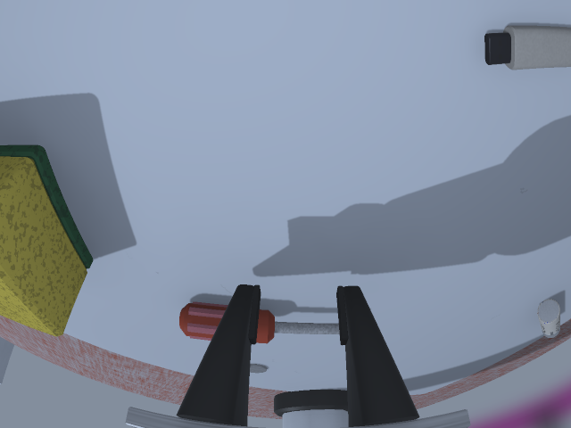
measured fingertip distance to the battery located at 550,317:
185mm
lateral correction for the plug located at 536,47:
Right
the coin located at 257,368 offset from the jaw tips along pointing direction:
10mm
the coin located at 257,368 lateral offset from the gripper axis:
33mm to the left
the plug located at 536,47 depth value:
50mm
lateral correction for the spot at pixel 195,288:
Left
range to the sponge located at 4,234 from gripper tips:
104mm
L/R of the screwdriver located at 211,314 w.r.t. gripper:
Left
